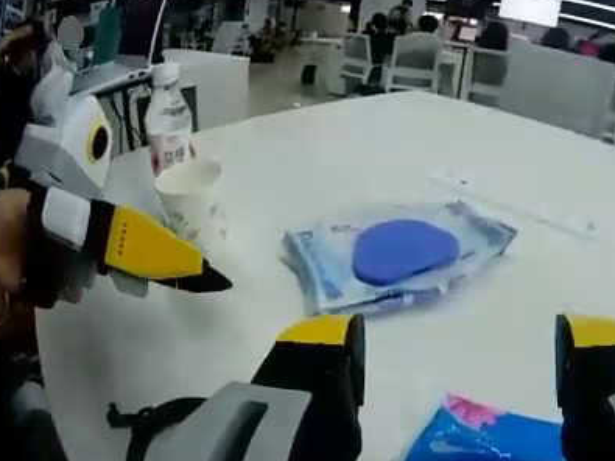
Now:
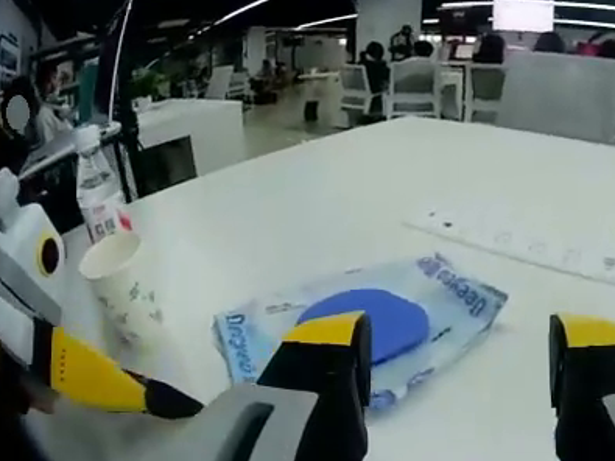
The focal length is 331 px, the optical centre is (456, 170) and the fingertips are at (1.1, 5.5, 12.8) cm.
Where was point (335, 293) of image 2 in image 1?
[385, 221]
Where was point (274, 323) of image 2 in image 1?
[339, 241]
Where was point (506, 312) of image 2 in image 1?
[515, 245]
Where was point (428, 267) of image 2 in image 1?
[455, 209]
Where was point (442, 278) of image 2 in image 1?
[467, 216]
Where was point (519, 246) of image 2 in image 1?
[522, 205]
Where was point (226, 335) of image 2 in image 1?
[300, 247]
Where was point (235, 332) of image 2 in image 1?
[305, 247]
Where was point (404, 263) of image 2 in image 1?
[436, 204]
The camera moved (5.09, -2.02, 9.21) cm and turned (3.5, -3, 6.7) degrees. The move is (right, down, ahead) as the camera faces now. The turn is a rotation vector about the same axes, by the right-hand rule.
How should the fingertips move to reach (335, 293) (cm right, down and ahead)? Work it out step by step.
In image 1: (385, 221)
Lens distortion: too large to triangulate
Depth by eye ≈ 24.4 cm
Right of the camera ≈ -9.9 cm
Down from the camera ≈ 10.0 cm
From the fingertips = (right, down, depth) - fingertips = (-9.9, 10.0, 24.4) - (1.1, 5.5, 12.8) = (-11.0, 4.5, 11.6) cm
Would closing now pinch that exact spot? no
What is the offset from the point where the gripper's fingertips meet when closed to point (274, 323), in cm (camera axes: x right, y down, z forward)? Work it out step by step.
In image 1: (339, 241)
Lens distortion: too large to triangulate
Depth by eye ≈ 20.2 cm
Right of the camera ≈ -13.7 cm
Down from the camera ≈ 11.5 cm
From the fingertips = (right, down, depth) - fingertips = (-13.7, 11.5, 20.2) - (1.1, 5.5, 12.8) = (-14.8, 6.0, 7.4) cm
Would closing now pinch that exact spot? no
